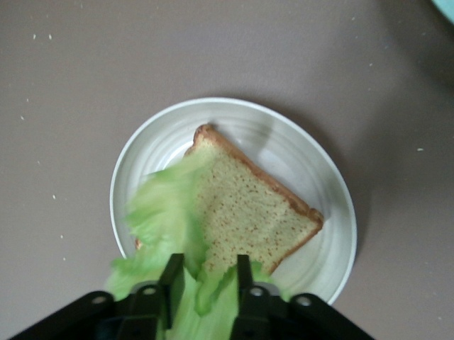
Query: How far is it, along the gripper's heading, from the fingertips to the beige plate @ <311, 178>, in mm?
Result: 41 millimeters.
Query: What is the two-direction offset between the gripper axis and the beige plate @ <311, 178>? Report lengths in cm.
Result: Right: 7.1 centimeters / up: 5.0 centimeters.
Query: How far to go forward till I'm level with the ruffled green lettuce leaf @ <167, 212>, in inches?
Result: 1.2 inches.
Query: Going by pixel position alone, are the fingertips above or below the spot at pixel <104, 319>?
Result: Above.
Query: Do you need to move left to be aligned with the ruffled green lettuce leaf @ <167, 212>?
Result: Yes.
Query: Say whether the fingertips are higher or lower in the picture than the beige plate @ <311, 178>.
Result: Lower.
